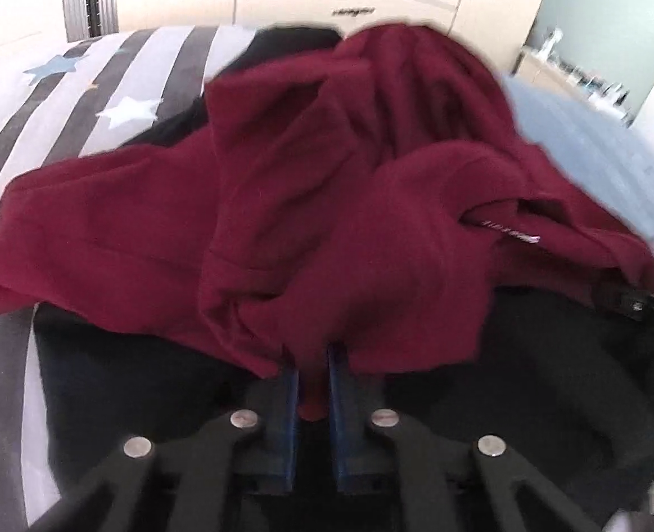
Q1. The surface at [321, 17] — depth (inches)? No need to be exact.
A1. Maybe 36 in.

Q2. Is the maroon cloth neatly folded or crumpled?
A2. Crumpled

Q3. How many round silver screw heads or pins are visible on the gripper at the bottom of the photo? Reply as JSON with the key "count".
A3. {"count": 4}

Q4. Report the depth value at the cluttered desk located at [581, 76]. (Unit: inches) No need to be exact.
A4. The depth is 35 in.

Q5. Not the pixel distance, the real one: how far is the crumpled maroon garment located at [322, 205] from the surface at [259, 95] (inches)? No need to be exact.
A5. Just about 2 in.

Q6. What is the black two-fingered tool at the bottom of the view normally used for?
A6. Gripping and picking up objects

